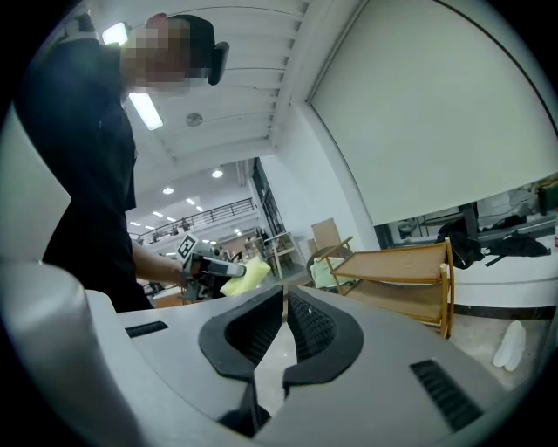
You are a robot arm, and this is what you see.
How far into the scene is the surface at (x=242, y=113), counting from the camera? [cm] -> 162.8 cm
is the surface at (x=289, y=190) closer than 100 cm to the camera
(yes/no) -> No
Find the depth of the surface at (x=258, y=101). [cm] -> 151.9 cm
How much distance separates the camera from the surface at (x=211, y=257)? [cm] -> 29.3 cm
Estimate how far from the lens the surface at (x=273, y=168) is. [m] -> 2.992 m
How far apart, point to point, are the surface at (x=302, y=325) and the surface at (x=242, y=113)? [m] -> 2.417 m
